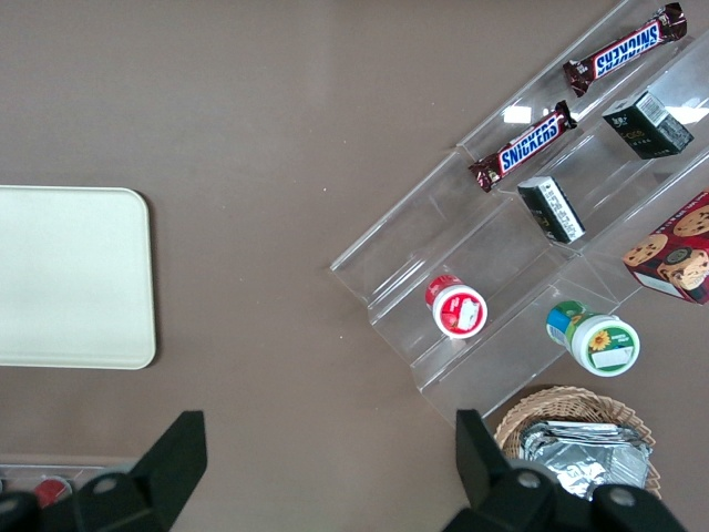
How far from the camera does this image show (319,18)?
22.00 inches

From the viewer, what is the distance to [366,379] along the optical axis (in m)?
0.637

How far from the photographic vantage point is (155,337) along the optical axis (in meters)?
0.633

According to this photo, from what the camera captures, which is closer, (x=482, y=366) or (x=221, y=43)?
(x=482, y=366)

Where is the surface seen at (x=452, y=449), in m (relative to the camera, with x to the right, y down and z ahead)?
(0.135, 0.276, 0.652)

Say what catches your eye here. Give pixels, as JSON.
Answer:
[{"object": "tray", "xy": [68, 277]}]

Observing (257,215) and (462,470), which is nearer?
(462,470)

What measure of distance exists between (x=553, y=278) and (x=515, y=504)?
0.495m

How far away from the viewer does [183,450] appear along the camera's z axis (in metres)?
0.122

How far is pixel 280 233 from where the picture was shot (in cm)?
60.6

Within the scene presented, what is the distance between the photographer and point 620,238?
52.2 cm

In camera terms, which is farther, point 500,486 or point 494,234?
point 494,234

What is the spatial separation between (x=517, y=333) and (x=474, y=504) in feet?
1.476

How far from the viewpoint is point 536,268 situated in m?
0.603

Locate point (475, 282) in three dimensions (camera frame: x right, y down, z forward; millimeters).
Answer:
(157, 27, 604)

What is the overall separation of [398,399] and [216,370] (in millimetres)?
268

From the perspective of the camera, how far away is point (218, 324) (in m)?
0.629

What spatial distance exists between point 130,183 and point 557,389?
652 millimetres
